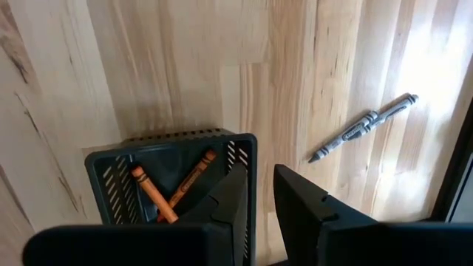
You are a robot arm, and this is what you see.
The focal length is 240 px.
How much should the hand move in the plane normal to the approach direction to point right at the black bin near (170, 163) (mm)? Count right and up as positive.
[-75, -47]

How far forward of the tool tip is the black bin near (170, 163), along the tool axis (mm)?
99

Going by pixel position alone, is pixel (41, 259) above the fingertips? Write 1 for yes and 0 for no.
0

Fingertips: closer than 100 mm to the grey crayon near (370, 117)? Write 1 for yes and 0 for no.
0

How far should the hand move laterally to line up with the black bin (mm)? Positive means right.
-75

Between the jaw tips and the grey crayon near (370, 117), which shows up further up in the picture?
the grey crayon near (370, 117)

